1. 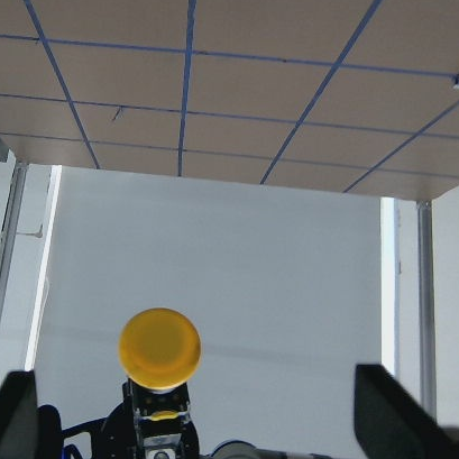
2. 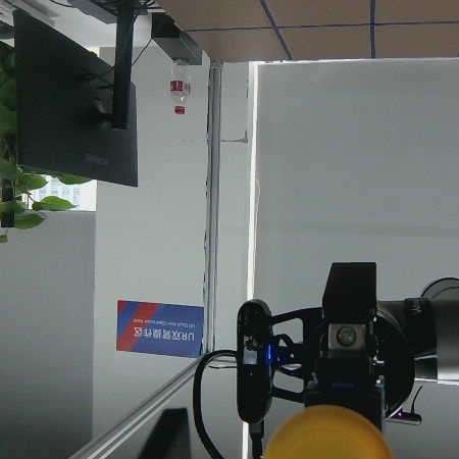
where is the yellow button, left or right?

Right.

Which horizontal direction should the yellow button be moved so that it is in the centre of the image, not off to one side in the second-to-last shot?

Right.

